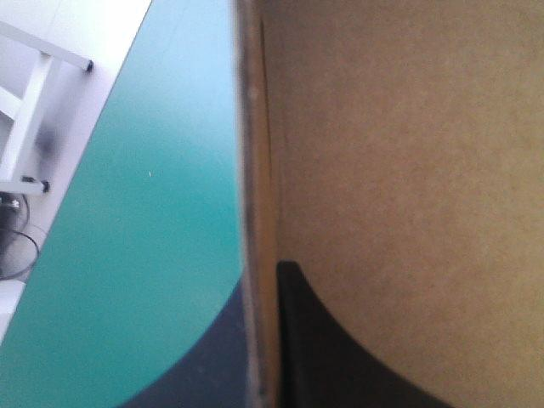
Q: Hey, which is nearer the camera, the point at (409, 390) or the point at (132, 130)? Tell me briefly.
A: That's the point at (409, 390).
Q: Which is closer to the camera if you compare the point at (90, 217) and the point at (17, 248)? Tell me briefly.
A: It's the point at (90, 217).
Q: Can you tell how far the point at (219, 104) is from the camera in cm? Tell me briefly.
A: The camera is 40.3 cm from the point at (219, 104).
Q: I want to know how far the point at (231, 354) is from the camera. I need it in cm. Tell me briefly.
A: Somewhere near 7.3 cm.
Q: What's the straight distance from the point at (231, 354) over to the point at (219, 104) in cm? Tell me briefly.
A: Just about 34.8 cm.
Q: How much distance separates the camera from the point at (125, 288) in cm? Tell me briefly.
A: The point at (125, 288) sits about 43.5 cm away.
